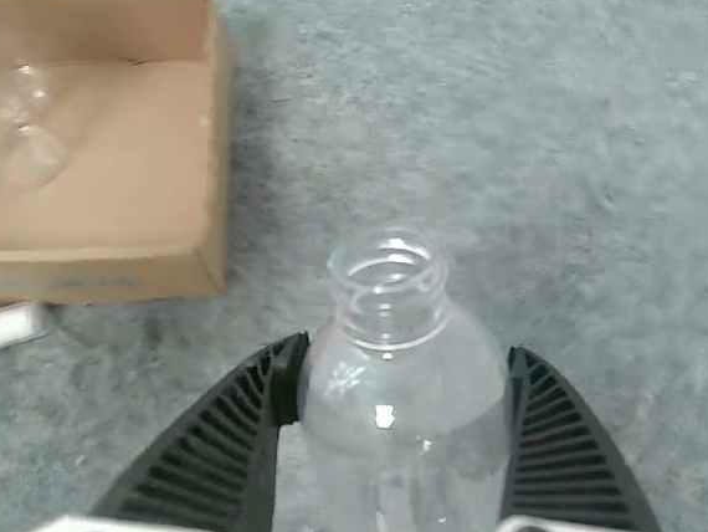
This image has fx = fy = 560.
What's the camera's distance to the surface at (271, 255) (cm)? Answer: 29 cm
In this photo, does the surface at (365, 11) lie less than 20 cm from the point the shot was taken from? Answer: no
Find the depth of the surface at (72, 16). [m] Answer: 0.30 m
